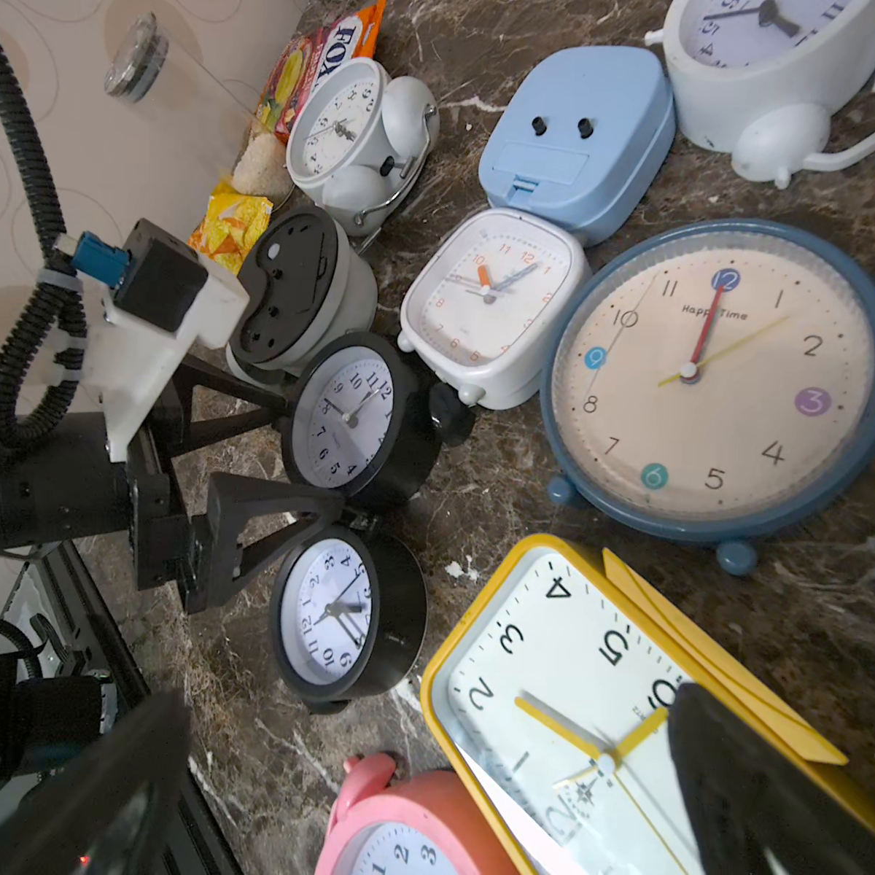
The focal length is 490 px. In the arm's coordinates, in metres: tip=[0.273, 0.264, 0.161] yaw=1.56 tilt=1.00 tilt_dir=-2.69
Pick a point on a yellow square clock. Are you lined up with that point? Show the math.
Yellow square clock: pixel (578, 704)
Spot straight below the gripper: (608, 683)
Offset right in the image ≈ -0.013 m
Offset up in the image ≈ -0.007 m
Image right, in the arm's axes = (cos(yaw), sin(yaw)) = (cos(1.56), sin(1.56)) = (0.011, 1.000)
Image up, in the arm's axes = (-sin(yaw), cos(yaw)) = (-1.000, 0.011)
Move = offset right × image right + offset up × image up = -0.013 × (0.011, 1.000) + (-0.007) × (-1.000, 0.011) = (0.007, -0.013) m
New position = tip + move = (0.273, 0.264) + (0.007, -0.013) = (0.280, 0.251) m
Length of the move = √(0.007² + (-0.013)²) = 0.015 m
Lined up (within 0.02 m)? 0.015 < 0.02, so yes
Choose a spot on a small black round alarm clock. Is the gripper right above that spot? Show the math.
Small black round alarm clock: pixel (347, 421)
Spot straight below the gripper: (608, 683)
Offset right in the image ≈ -0.140 m
Offset up in the image ≈ 0.133 m
Image right, in the arm's axes = (cos(yaw), sin(yaw)) = (cos(1.56), sin(1.56)) = (0.011, 1.000)
Image up, in the arm's axes = (-sin(yaw), cos(yaw)) = (-1.000, 0.011)
Move = offset right × image right + offset up × image up = -0.140 × (0.011, 1.000) + 0.133 × (-1.000, 0.011) = (-0.135, -0.139) m
New position = tip + move = (0.273, 0.264) + (-0.135, -0.139) = (0.138, 0.125) m
Length of the move = √((-0.135)² + (-0.139)²) = 0.194 m
Lined up (within 0.02 m)? 0.194 ≥ 0.02, so no
